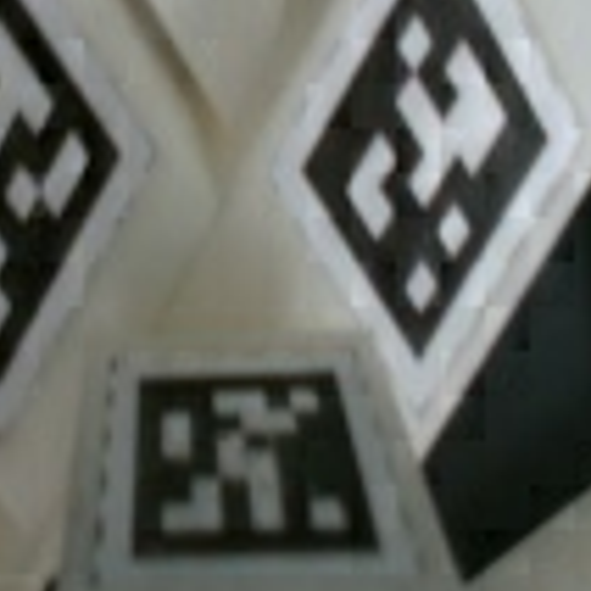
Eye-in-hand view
- Depth reading at the point at (376, 192)? A rough figure will do. Say it as you would aloud.
- ten centimetres
- What's the depth of the point at (549, 443) in this frame? A rough figure will do. Say it as you would aloud.
- twenty-three centimetres
- Please report the distance between the lens and the point at (543, 298). A rough figure will do. Say it as you would aloud.
- twenty-two centimetres
